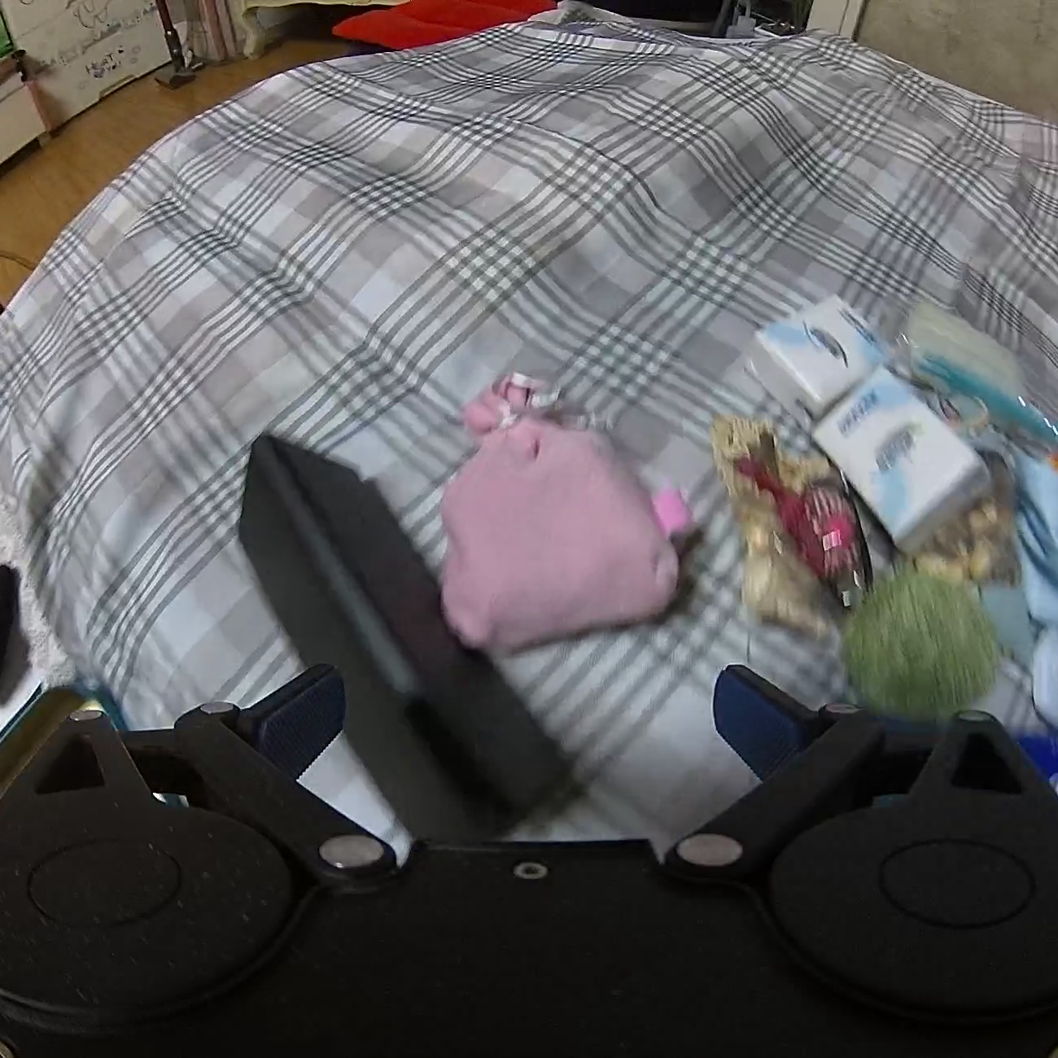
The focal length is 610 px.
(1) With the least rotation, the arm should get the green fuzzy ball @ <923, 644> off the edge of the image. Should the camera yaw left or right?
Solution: left
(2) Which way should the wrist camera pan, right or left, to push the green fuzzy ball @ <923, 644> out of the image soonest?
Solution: left
